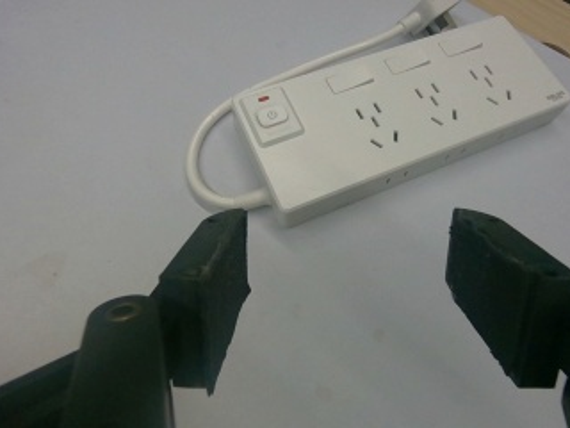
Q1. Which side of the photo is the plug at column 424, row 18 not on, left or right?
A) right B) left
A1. B

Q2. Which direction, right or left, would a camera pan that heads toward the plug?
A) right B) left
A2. A

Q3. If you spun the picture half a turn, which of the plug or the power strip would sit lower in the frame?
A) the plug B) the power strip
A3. A

